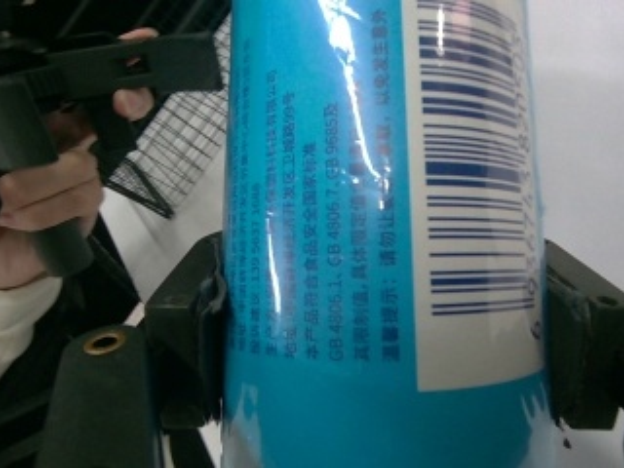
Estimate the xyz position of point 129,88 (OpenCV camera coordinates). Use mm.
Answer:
(-81, -65, 192)

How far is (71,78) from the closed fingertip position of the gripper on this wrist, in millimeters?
158

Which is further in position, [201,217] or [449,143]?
[201,217]

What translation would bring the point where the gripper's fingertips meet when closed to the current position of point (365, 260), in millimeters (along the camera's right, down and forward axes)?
(-7, -3, -50)

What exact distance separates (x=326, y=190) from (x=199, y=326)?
0.100 feet

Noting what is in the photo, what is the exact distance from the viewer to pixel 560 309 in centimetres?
7.2

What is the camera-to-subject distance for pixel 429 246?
61 mm

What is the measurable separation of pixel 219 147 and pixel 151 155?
4.55 inches

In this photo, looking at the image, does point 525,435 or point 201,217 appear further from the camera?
point 201,217

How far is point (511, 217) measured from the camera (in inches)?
2.60

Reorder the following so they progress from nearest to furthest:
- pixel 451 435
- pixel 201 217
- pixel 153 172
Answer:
pixel 451 435
pixel 201 217
pixel 153 172

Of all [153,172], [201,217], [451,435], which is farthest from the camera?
[153,172]

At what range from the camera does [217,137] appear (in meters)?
0.370

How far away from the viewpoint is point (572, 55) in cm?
19.0

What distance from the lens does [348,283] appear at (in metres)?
0.062

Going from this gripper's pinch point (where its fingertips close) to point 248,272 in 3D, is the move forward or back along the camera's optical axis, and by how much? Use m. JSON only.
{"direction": "back", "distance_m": 0.042}

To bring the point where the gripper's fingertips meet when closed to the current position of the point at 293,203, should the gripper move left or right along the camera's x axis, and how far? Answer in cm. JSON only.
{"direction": "left", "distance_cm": 1.8}

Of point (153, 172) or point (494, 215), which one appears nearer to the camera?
point (494, 215)

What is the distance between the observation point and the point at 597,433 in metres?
0.127

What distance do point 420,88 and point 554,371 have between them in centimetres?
5.5

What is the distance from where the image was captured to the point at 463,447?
60 mm

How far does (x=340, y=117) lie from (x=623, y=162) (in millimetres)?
150

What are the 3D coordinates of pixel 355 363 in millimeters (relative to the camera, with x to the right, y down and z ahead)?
(6, 19, 61)

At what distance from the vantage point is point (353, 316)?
61mm

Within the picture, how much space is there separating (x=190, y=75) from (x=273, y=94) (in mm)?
137

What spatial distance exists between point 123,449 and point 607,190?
7.02 inches

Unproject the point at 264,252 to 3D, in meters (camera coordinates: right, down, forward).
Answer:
(-0.007, 0.003, 0.068)
